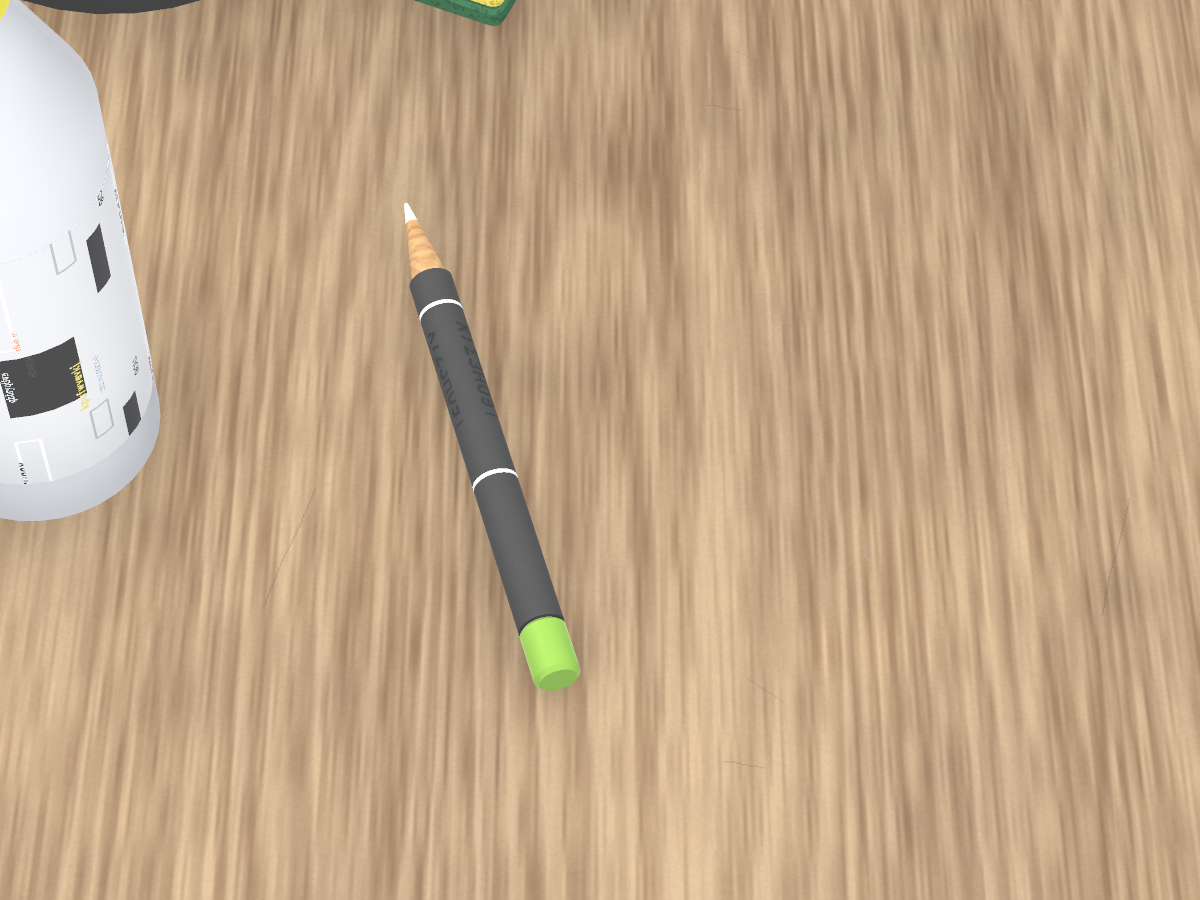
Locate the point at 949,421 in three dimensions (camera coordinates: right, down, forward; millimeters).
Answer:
(80, -7, 630)

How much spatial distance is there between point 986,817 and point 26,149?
9.36 inches

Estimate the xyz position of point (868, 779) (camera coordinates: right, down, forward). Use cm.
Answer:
(5.6, 6.9, 57.7)

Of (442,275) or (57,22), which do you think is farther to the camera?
(57,22)

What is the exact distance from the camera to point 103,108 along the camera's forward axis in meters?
0.679

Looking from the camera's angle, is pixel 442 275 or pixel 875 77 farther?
pixel 875 77

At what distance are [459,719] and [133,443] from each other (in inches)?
3.84

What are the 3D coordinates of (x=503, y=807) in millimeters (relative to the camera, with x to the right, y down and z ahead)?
(-20, 75, 572)

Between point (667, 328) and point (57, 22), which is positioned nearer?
point (667, 328)

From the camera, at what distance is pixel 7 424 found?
57.9 centimetres

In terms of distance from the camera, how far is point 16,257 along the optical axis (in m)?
0.536

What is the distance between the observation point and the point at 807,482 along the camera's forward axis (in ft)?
2.033

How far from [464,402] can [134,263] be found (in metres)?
0.093

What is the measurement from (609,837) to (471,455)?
9.5 cm

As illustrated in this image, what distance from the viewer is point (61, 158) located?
528 millimetres

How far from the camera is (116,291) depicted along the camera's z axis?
571 mm

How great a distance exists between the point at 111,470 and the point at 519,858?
128 millimetres

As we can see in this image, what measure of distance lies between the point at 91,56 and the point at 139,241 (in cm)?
6.2

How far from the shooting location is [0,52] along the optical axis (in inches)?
20.17

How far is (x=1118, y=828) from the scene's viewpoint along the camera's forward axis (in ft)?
1.877

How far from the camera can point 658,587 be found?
0.603 m
